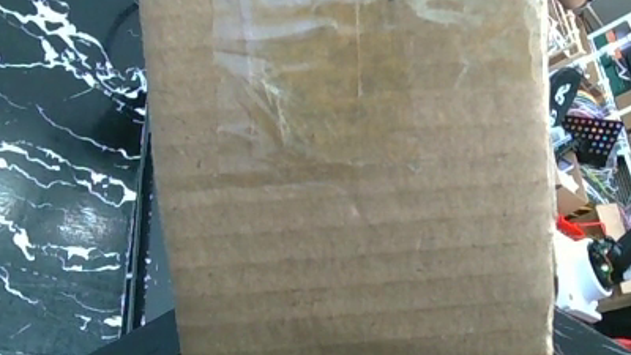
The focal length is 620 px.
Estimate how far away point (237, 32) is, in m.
0.08
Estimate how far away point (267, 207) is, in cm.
8.2
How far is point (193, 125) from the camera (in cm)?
8.0
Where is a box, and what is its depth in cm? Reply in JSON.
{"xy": [344, 46], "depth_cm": 7.9}
